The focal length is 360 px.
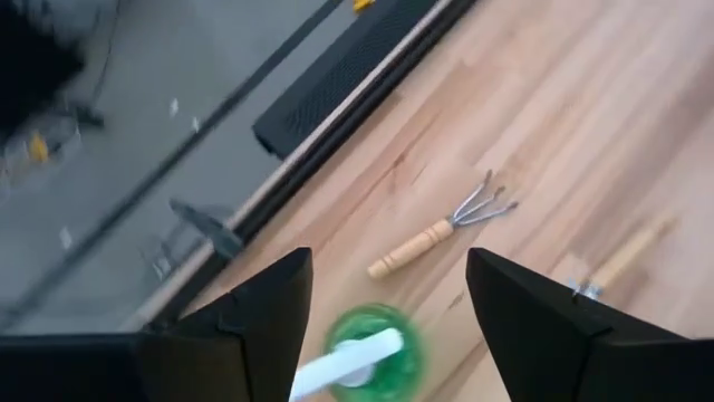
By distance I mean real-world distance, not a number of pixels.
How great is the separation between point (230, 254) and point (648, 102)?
459mm

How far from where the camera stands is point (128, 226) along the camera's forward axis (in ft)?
4.885

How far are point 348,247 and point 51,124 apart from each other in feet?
6.924

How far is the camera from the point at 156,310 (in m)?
0.374

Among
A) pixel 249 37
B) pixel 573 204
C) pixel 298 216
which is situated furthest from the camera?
pixel 249 37

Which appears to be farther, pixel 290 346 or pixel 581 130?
pixel 581 130

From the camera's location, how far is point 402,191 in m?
0.385

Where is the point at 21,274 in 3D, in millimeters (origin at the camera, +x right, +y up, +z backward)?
(-1433, -296, -1515)

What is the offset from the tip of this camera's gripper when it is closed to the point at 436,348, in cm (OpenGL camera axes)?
(5.9, -11.2, -21.6)

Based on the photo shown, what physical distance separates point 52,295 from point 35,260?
0.207 metres

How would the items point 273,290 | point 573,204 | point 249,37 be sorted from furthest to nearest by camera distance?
point 249,37 → point 573,204 → point 273,290

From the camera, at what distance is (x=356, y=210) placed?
0.388 m

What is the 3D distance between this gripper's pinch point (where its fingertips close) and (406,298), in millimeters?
250

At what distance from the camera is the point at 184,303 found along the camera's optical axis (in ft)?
1.250

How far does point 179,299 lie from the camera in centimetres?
37.9

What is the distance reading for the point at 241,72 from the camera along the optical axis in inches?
65.75

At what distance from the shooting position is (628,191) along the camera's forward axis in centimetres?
34.0

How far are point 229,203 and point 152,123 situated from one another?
2.051 ft

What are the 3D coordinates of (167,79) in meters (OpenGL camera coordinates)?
(-0.935, 0.605, -1.744)

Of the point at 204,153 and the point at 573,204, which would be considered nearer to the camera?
the point at 573,204

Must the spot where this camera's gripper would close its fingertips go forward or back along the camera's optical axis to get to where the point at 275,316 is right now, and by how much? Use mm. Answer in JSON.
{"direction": "back", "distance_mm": 35}

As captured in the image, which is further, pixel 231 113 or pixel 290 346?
pixel 231 113

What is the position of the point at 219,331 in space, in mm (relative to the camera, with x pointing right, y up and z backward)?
(-24, -21, -61)

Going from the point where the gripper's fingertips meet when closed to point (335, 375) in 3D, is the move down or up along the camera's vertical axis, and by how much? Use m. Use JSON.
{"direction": "down", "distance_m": 0.071}

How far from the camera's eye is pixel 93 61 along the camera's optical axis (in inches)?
74.66

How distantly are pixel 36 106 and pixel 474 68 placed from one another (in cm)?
226.8

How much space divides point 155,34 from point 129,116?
50.9 cm
